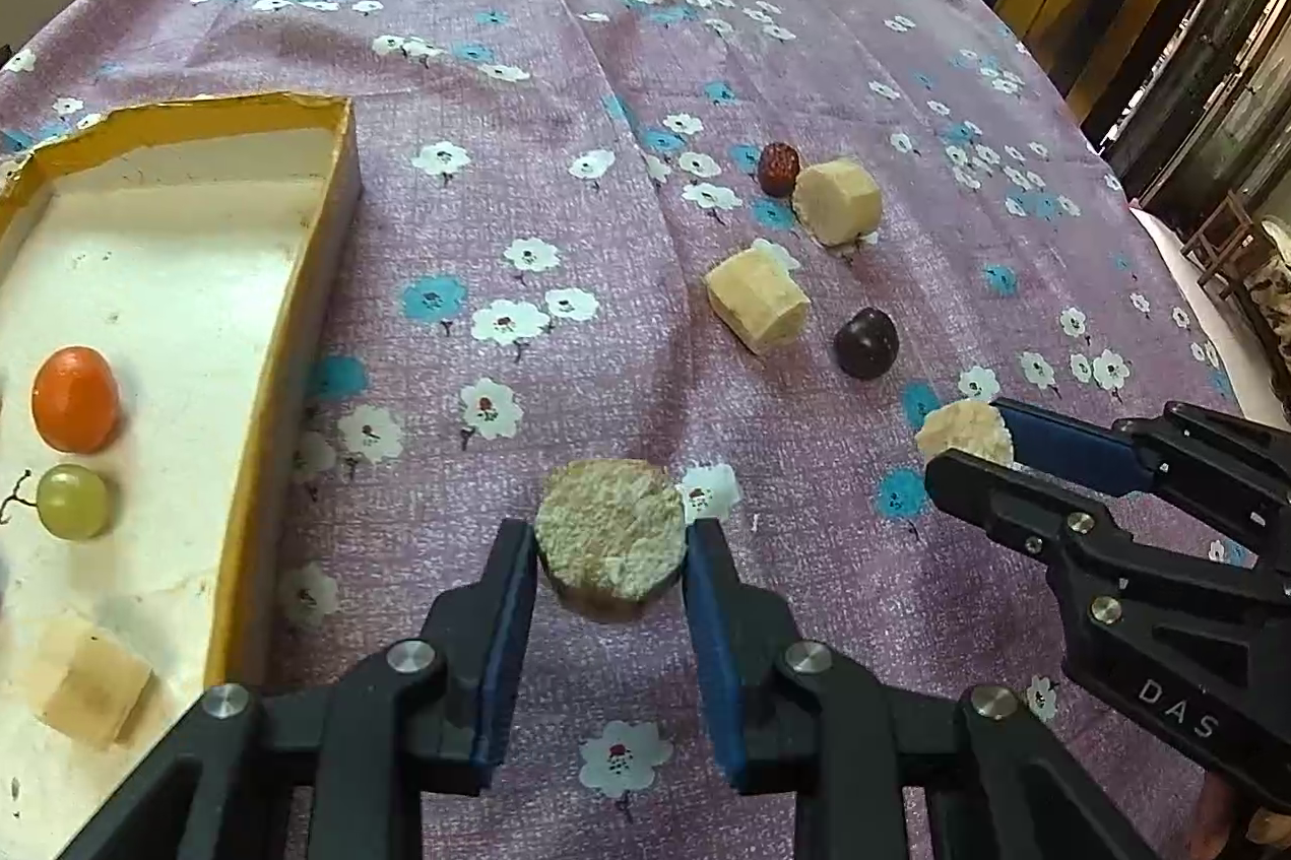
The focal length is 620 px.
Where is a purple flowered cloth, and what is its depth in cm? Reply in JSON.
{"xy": [567, 129], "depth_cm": 28.1}
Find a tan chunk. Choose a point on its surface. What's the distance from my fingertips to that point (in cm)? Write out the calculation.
Where the fingertips would meet: at (604, 540), depth: about 13.1 cm
Tan chunk: at (754, 294), depth: about 21.8 cm
Ahead = object depth - fingertip depth = 21.8 - 13.1 = 8.7 cm
Right of the fingertips: about 5.3 cm
Down from the fingertips: about -6.4 cm
Distance = sqrt(ahead^2 + right^2 + down^2) = sqrt(8.7^2 + 5.3^2 + (-6.4)^2) = 12.0 cm
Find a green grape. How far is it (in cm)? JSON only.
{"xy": [82, 505], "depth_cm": 13.7}
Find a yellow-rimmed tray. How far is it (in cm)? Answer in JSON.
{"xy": [172, 239], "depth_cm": 21.3}
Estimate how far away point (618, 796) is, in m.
0.141
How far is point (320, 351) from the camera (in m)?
0.199
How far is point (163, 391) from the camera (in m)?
0.178
